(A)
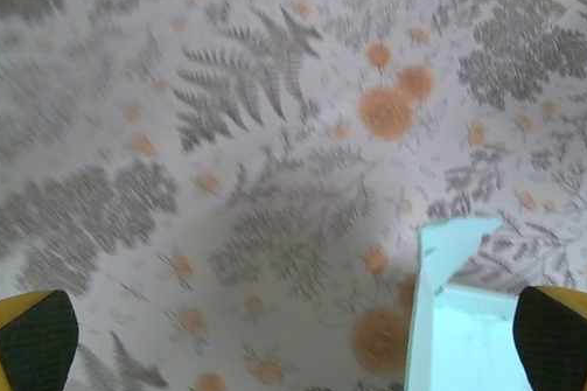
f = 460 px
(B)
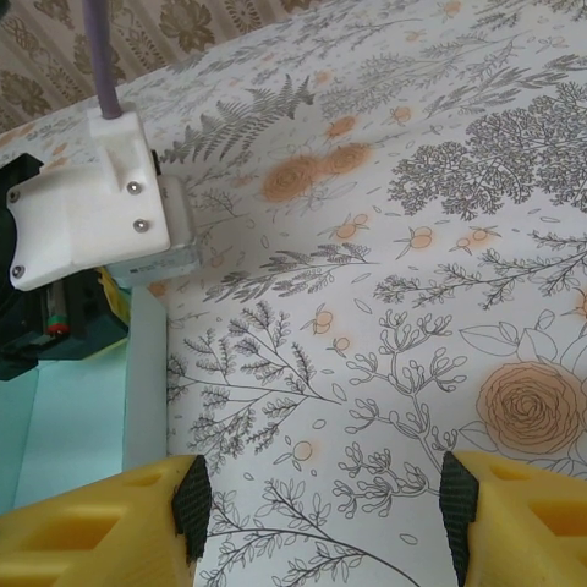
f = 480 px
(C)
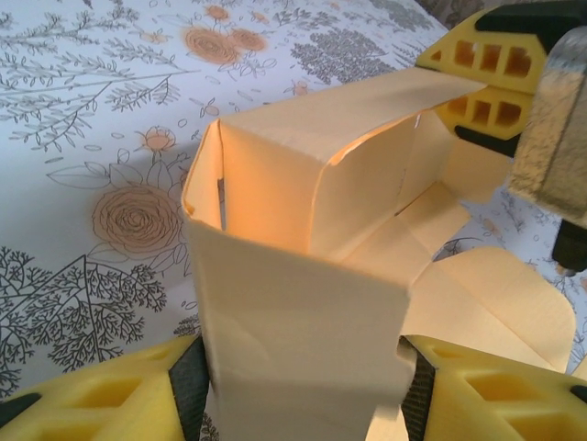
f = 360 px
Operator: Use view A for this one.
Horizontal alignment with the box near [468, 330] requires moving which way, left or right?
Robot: Right
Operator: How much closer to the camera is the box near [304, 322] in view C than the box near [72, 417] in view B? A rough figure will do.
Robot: 205 millimetres
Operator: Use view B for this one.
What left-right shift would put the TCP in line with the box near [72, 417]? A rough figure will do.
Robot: Left: 144 millimetres
